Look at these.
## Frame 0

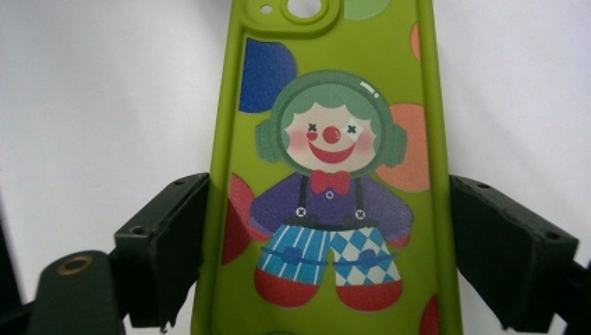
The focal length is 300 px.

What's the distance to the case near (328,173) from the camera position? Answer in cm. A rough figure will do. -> 8 centimeters
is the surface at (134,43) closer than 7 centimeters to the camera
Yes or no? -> no
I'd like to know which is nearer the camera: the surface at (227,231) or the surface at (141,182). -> the surface at (227,231)
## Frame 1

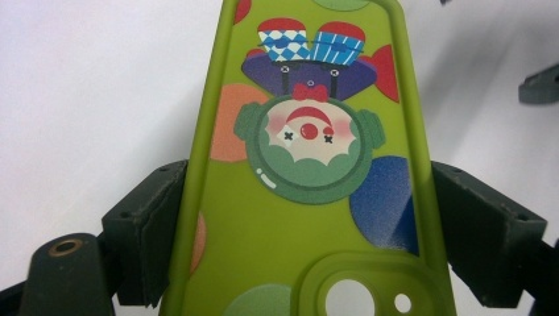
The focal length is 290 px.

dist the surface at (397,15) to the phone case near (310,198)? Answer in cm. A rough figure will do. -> 8 centimeters
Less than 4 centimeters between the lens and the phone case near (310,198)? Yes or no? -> no
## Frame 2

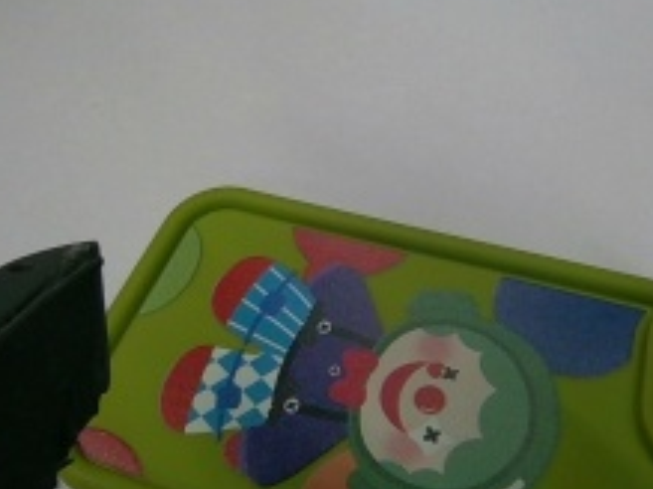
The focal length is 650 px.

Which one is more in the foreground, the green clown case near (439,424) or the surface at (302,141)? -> the green clown case near (439,424)
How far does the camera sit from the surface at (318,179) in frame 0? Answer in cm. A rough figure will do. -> 8 centimeters
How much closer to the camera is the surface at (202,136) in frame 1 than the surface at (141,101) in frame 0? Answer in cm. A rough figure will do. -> 7 centimeters
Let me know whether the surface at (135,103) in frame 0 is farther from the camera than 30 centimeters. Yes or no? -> no
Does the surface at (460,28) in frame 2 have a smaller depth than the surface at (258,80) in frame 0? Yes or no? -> no
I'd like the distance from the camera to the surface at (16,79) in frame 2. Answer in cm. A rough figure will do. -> 22 centimeters
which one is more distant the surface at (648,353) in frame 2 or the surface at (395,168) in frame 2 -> the surface at (395,168) in frame 2
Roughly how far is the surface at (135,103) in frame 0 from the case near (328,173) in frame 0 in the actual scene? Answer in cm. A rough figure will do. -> 12 centimeters
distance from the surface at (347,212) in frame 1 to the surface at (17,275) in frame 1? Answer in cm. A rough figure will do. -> 20 centimeters
